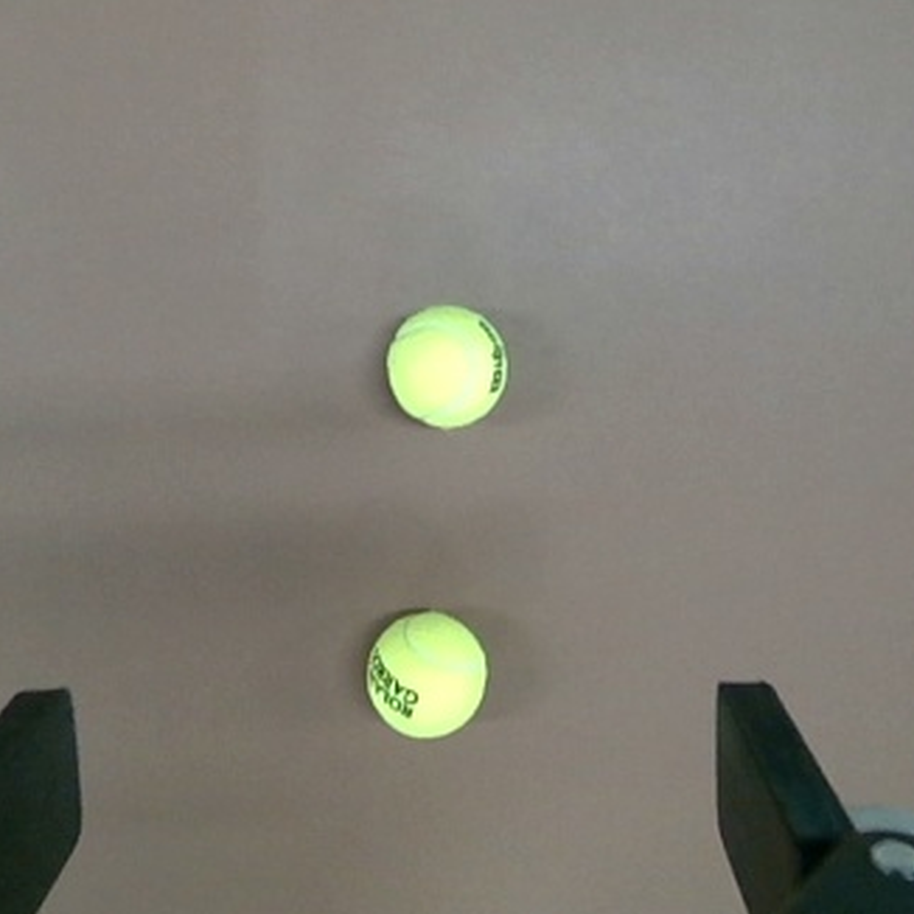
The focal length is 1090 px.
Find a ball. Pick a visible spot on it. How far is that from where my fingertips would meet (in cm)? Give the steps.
Where the fingertips would meet: at (397, 705), depth ≈ 16.4 cm
Ball: at (427, 663), depth ≈ 59.4 cm
Forward = object depth − fingertip depth = 59.4 − 16.4 = 43.0 cm
Right of the fingertips ≈ -1.2 cm
Down from the fingertips ≈ 13.4 cm
Total distance = √(forward² + right² + down²) = √(43.0² + (-1.2)² + 13.4²) = 45.1 cm
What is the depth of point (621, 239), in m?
0.64
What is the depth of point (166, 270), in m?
0.64
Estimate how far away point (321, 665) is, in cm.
64.9
